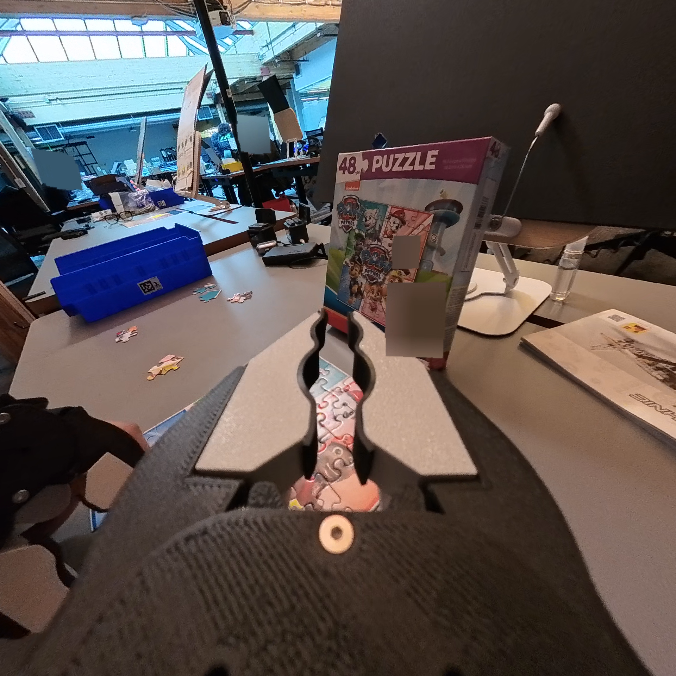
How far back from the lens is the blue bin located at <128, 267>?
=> ~575 mm
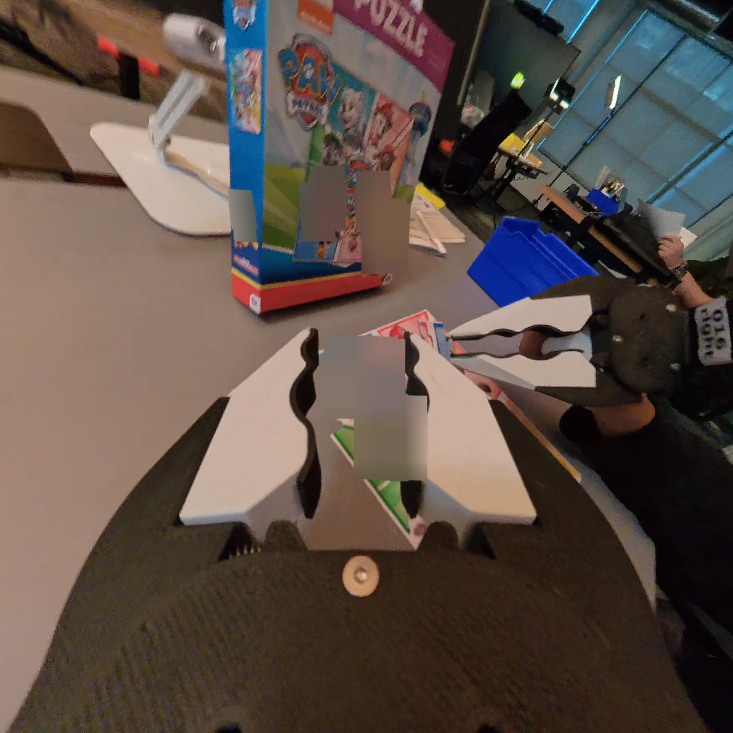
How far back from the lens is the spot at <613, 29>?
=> ~4505 mm
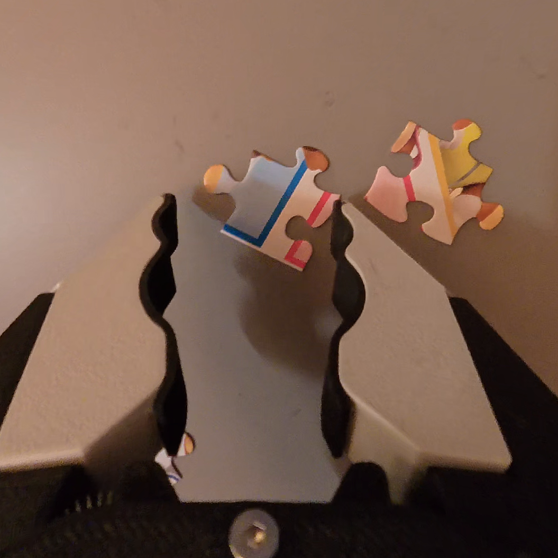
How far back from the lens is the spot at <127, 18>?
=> ~141 mm
